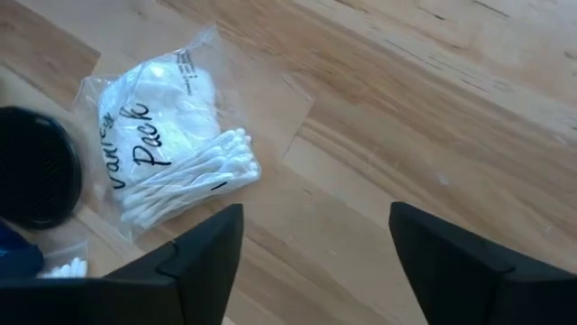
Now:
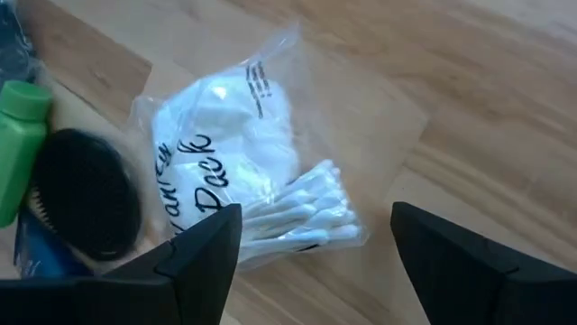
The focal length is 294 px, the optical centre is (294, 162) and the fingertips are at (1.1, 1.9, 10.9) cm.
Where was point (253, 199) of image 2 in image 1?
[181, 156]
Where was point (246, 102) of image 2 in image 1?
[178, 82]
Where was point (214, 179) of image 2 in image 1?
[149, 140]
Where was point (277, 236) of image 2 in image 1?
[196, 183]
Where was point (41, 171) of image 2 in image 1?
out of view
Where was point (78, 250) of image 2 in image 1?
[9, 221]
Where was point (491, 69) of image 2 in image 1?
[352, 67]
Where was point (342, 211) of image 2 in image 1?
[246, 159]
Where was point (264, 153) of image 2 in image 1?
[192, 121]
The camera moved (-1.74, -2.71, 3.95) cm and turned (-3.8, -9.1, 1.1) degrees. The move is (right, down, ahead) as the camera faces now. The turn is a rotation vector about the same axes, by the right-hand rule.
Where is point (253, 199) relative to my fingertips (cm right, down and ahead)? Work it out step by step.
Match in image 1: (181, 156)
Lens distortion: small
Corrected for the turn = (181, 156) rotated by (3.8, 9.1, -1.1) degrees = (231, 139)
Parallax in y = 139 - 199 = -60 px
Pixels from centre = 139 - 162 = -23 px
Depth = (focal length * move down - pixels from centre * move ahead) / parallax = (294 * (-2.71) - (-23) * 3.95) / (-60) = (-796.74 - (-90.85)) / (-60) = -705.89 / (-60) = 11.8 cm
Right of the camera = (x - centre x) * depth / focal length = (253 - 294) * 11.8 / 294 = -1.6 cm
Down from the camera = (y - centre y) * depth / focal length = (199 - 162) * 11.8 / 294 = 1.5 cm
Offset = (right, down, depth) - fingertips = (-1.6, 1.5, 11.8) - (1.1, 1.9, 10.9) = (-2.7, -0.4, 0.9) cm
Between the fingers? maybe
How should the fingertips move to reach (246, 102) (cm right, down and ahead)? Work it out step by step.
Match in image 1: (178, 82)
Lens distortion: small
Corrected for the turn = (178, 82) rotated by (3.8, 9.1, -1.1) degrees = (226, 67)
Parallax in y = 67 - 102 = -35 px
Pixels from centre = 67 - 162 = -95 px
Depth = (focal length * move down - pixels from centre * move ahead) / parallax = (294 * (-2.71) - (-95) * 3.95) / (-35) = (-796.74 - (-375.25)) / (-35) = -421.49 / (-35) = 12.0 cm
Right of the camera = (x - centre x) * depth / focal length = (246 - 294) * 12.0 / 294 = -2.0 cm
Down from the camera = (y - centre y) * depth / focal length = (102 - 162) * 12.0 / 294 = -2.4 cm
Offset = (right, down, depth) - fingertips = (-2.0, -2.4, 12.0) - (1.1, 1.9, 10.9) = (-3.1, -4.3, 1.1) cm
Between the fingers? no
